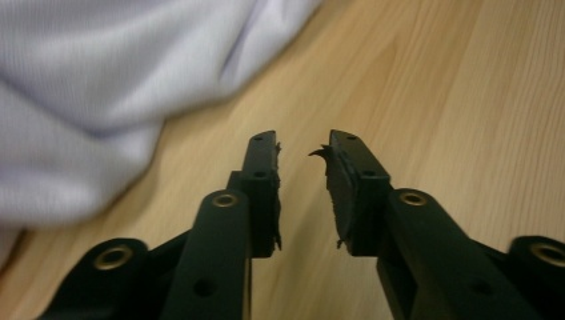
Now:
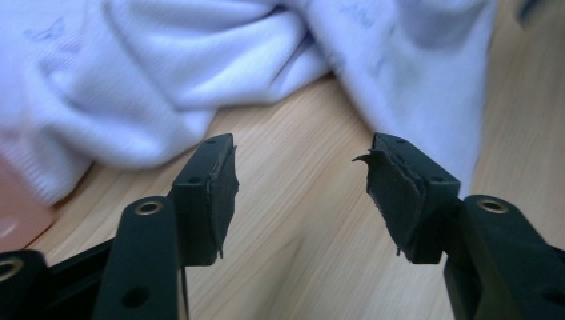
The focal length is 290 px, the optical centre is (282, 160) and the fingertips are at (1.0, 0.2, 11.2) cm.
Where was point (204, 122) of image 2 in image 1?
[147, 141]
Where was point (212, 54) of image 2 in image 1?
[135, 50]
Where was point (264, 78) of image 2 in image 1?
[209, 69]
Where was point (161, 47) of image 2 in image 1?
[62, 62]
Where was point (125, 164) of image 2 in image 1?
[59, 221]
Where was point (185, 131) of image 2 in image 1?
[123, 161]
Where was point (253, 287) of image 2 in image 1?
out of view
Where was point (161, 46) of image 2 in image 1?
[61, 60]
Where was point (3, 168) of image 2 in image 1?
out of view
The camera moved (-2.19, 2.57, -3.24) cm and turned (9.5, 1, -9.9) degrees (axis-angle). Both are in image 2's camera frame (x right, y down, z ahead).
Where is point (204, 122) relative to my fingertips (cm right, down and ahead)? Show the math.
Same point in image 1: (147, 141)
Lens distortion: small
Corrected for the turn = (147, 141) rotated by (-9.5, -1, 9.9) degrees = (142, 165)
Parallax in x = 142 − 204 = -62 px
Pixels from centre = 142 − 282 = -140 px
Depth = (focal length × move right − pixels from centre × move ahead) / parallax = (290 × (-2.19) − (-140) × (-3.24)) / (-62) = (-635.1 − 453.6) / (-62) = -1088.7 / (-62) = 17.6 cm
Right of the camera = (x − centre x) × depth / focal length = (204 − 282) × 17.6 / 290 = -4.7 cm
Down from the camera = (y − centre y) × depth / focal length = (122 − 160) × 17.6 / 290 = -2.3 cm
From the fingertips = (right, down, depth) − fingertips = (-4.7, -2.3, 17.6) − (1.0, 0.2, 11.2) = (-5.7, -2.5, 6.4) cm
Is that point where the fingertips would close? no
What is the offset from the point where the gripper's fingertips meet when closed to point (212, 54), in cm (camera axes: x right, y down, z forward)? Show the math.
Same point in image 1: (135, 50)
Lens distortion: small
Corrected for the turn = (135, 50) rotated by (-9.5, -1, 9.9) degrees = (153, 79)
Parallax in x = 153 − 212 = -59 px
Pixels from centre = 153 − 282 = -129 px
Depth = (focal length × move right − pixels from centre × move ahead) / parallax = (290 × (-2.19) − (-129) × (-3.24)) / (-59) = (-635.1 − 417.96) / (-59) = -1053.06 / (-59) = 17.8 cm
Right of the camera = (x − centre x) × depth / focal length = (212 − 282) × 17.8 / 290 = -4.3 cm
Down from the camera = (y − centre y) × depth / focal length = (54 − 160) × 17.8 / 290 = -6.5 cm
From the fingertips = (right, down, depth) − fingertips = (-4.3, -6.5, 17.8) − (1.0, 0.2, 11.2) = (-5.3, -6.7, 6.6) cm
Is that point where the fingertips would close? no
